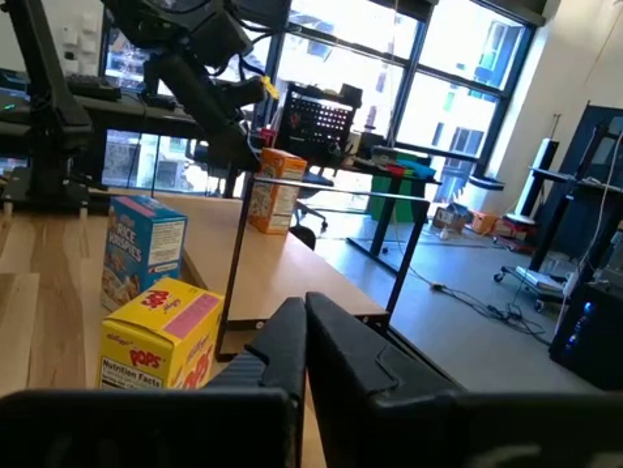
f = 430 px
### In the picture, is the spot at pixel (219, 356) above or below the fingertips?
The spot at pixel (219, 356) appears below the fingertips in the picture.

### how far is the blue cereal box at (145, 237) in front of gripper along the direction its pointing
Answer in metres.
Roughly 0.273 metres ahead of the tips.

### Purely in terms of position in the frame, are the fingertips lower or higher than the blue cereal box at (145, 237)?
In the frame, the fingertips appear lower than the blue cereal box at (145, 237).

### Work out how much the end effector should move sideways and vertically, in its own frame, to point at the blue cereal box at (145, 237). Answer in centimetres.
It's 12.4 centimetres left and 8.5 centimetres down.

